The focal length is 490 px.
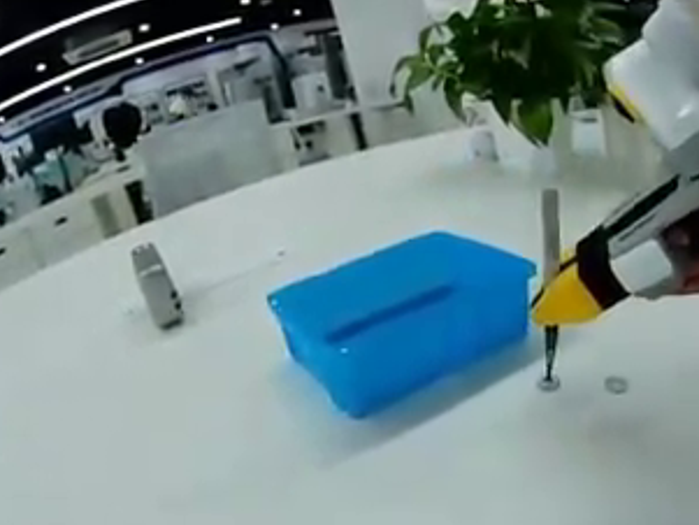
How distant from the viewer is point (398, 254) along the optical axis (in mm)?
416

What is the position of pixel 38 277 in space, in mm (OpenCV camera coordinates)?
(-672, 1, 919)

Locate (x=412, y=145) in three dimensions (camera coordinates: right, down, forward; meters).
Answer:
(0.163, -0.304, 1.230)

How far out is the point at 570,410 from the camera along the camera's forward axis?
26.7 cm

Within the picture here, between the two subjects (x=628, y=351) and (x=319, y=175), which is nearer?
(x=628, y=351)

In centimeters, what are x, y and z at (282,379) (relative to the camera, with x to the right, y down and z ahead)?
(-5.0, 8.8, 35.8)

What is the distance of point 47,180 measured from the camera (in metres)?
4.422

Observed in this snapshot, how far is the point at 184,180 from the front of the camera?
1.650m

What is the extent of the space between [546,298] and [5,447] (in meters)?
0.451

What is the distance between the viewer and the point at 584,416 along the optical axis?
25.9 cm

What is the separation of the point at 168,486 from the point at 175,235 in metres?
0.671

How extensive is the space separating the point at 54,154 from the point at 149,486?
17.701 feet

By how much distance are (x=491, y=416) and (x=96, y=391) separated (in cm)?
34.5

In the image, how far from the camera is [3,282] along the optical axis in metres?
2.140

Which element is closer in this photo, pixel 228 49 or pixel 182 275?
pixel 182 275

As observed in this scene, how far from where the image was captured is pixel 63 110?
4612mm

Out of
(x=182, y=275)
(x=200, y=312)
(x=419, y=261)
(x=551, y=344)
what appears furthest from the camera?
(x=182, y=275)

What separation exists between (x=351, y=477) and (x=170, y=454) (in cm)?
13.2

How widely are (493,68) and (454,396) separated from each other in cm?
58.0

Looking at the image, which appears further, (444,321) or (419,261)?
(419,261)

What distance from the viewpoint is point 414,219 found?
65.0 centimetres

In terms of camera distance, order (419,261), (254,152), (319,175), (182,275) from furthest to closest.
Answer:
(254,152)
(319,175)
(182,275)
(419,261)

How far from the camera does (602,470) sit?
0.719ft
